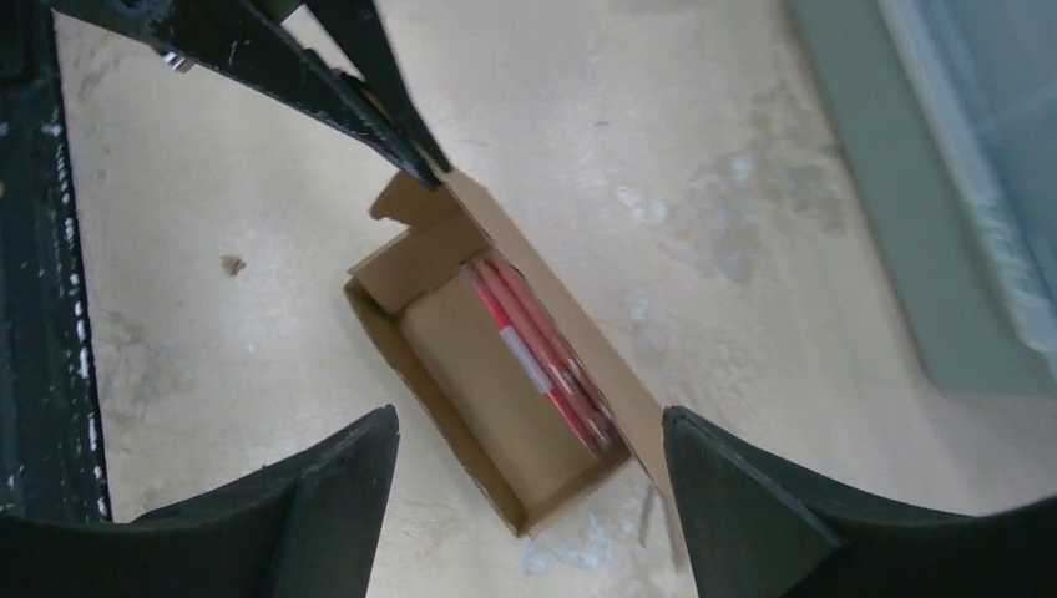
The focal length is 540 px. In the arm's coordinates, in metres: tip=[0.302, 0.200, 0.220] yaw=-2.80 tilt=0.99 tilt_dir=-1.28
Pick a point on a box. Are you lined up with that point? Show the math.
Box: at (526, 461)
Spot straight below the gripper: (511, 403)
Offset right in the picture ≈ 0.010 m
Offset up in the picture ≈ -0.038 m
Picture right, in the arm's axes = (cos(yaw), sin(yaw)) = (cos(-2.80), sin(-2.80)) = (-0.942, -0.335)
Picture up, in the arm's axes = (-sin(yaw), cos(yaw)) = (0.335, -0.942)
Move = offset right * picture right + offset up * picture up = 0.010 * (-0.942, -0.335) + (-0.038) * (0.335, -0.942) = (-0.022, 0.032) m
Goal = tip + move = (0.302, 0.200) + (-0.022, 0.032) = (0.280, 0.232) m
Distance to move = sqrt((-0.022)^2 + 0.032^2) = 0.039 m
Lined up (within 0.02 m)? 0.039 >= 0.02, so no
